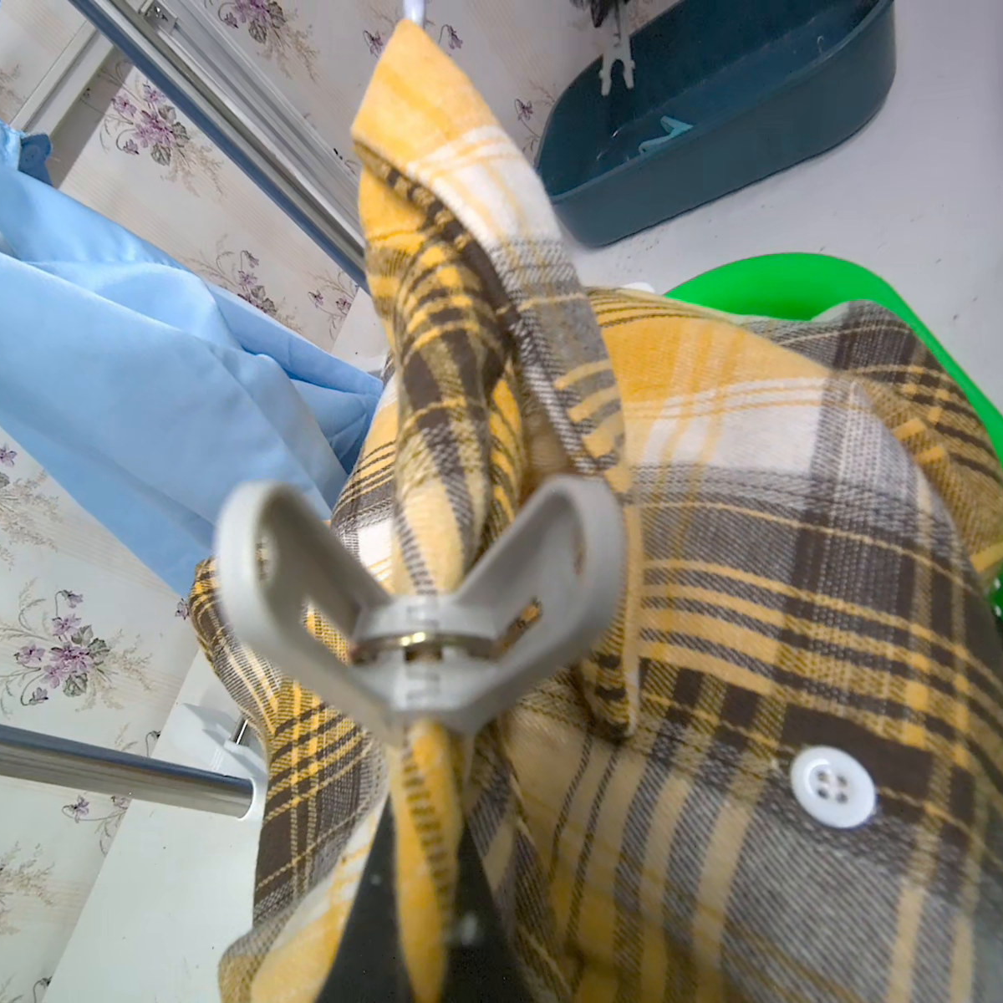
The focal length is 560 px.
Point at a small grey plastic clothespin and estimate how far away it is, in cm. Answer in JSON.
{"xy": [616, 53], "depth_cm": 48.1}
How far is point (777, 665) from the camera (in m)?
0.119
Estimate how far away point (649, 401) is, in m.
0.163
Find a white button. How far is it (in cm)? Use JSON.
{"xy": [833, 788], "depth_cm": 10.4}
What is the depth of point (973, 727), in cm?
10.8
